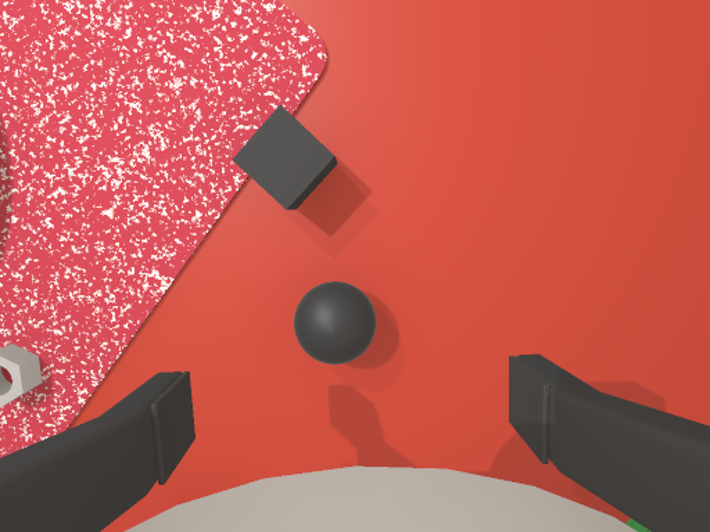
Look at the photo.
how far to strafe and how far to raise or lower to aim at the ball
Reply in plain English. The sideways and vertical offset from the gripper's axis to the ball is 7mm left and 10mm up.
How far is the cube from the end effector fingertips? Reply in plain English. From the fingertips, the distance to the cube comes to 103mm.
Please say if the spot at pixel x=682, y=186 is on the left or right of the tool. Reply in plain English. To grasp the spot at pixel x=682, y=186, the jaws have to slide right.
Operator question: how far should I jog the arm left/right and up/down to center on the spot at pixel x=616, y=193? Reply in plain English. Getting the TCP in line with the spot at pixel x=616, y=193 takes 137mm right and 69mm up.
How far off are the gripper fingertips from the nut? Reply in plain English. Measured from the fingertips, the nut is 185mm away.
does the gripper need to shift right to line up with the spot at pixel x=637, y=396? Yes
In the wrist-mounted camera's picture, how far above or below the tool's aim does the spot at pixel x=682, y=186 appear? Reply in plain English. Viewed through the wrist-mounted camera, the spot at pixel x=682, y=186 is displaced vertically from the gripper's boresight by 72mm up.
